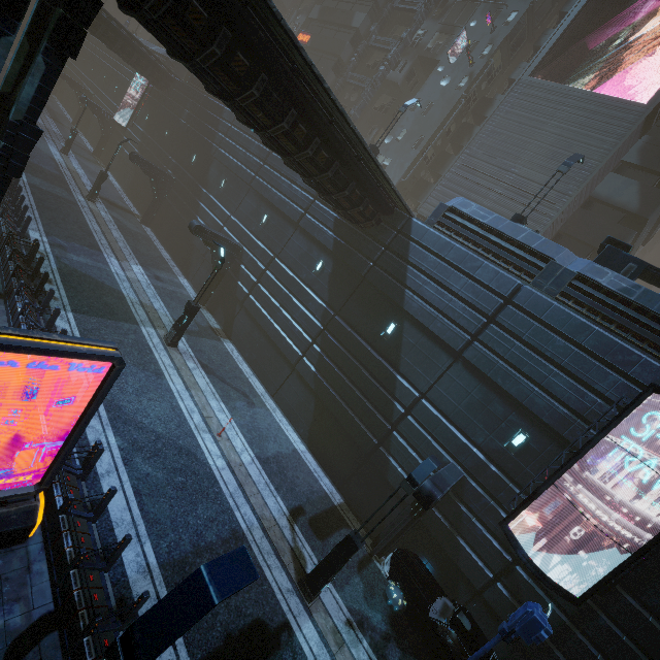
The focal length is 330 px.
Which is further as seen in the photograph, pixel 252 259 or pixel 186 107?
pixel 186 107

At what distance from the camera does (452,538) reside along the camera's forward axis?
12344 mm

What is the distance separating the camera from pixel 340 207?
49.9 feet

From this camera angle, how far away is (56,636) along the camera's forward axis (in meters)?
6.12

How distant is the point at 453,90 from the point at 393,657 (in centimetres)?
3861

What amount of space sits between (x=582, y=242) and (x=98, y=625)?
3131cm

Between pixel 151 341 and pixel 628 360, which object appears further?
pixel 151 341

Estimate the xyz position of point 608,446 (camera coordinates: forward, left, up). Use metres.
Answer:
(10.52, -8.90, -3.70)

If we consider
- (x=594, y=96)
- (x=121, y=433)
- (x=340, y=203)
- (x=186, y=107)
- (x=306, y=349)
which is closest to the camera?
(x=121, y=433)

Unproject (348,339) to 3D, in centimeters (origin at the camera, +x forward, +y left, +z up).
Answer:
(1630, -89, -48)

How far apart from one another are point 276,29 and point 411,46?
1337 inches

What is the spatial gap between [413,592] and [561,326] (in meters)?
10.3

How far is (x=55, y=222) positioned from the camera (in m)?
19.1

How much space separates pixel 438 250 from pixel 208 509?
13.3 meters

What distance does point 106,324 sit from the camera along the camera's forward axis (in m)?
14.5

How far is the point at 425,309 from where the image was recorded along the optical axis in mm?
14516

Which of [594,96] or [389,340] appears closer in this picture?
[389,340]

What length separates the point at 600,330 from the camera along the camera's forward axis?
441 inches

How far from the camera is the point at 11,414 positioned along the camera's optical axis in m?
8.86

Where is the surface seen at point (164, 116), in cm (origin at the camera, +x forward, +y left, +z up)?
(3153, 1581, 2045)

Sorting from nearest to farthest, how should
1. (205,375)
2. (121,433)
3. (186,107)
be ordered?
(121,433)
(205,375)
(186,107)

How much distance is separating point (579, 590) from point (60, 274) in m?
23.4

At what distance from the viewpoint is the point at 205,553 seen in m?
9.11
